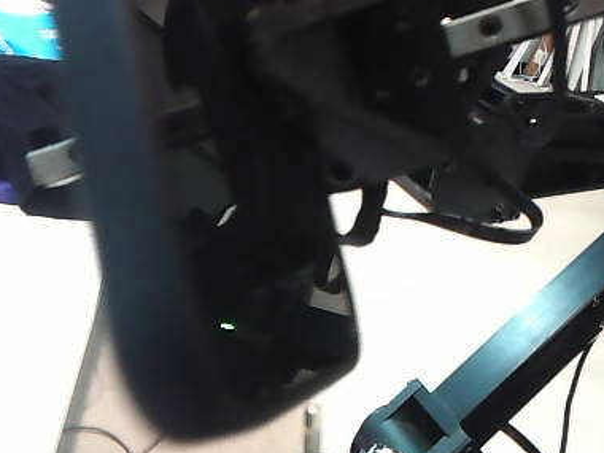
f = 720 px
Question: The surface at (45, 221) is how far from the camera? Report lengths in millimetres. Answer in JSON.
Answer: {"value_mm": 837}

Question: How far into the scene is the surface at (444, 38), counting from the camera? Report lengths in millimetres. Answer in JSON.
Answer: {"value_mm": 190}

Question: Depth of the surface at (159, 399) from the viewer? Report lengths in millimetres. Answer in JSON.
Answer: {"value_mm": 80}

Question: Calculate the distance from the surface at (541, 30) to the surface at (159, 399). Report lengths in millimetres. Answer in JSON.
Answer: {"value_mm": 166}

